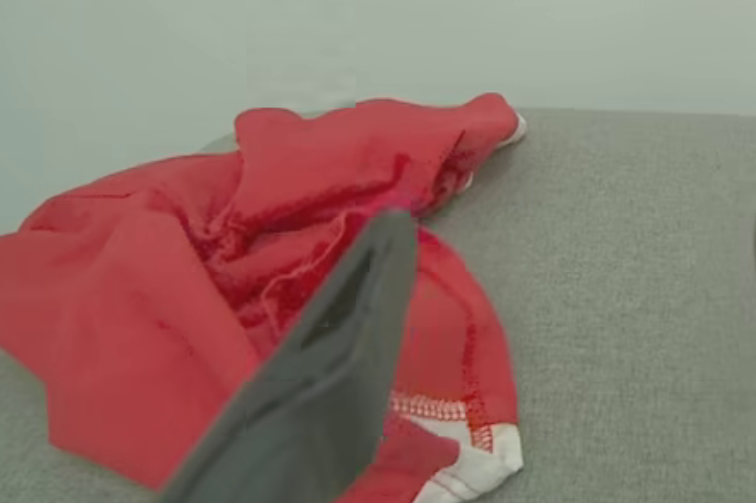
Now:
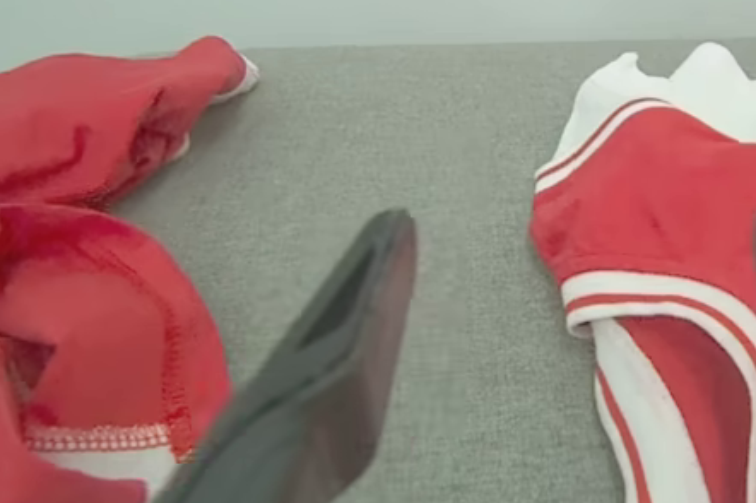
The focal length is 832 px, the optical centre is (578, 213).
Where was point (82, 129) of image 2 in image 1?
[402, 157]
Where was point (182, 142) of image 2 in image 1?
[467, 179]
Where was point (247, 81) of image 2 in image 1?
[518, 132]
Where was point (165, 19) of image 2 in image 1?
[435, 80]
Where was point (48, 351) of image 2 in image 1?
hidden
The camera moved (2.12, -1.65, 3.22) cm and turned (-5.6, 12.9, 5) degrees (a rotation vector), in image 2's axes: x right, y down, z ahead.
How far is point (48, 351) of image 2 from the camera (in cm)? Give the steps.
Same point in image 1: hidden, so can't triangulate
Depth ~ 22.1 cm
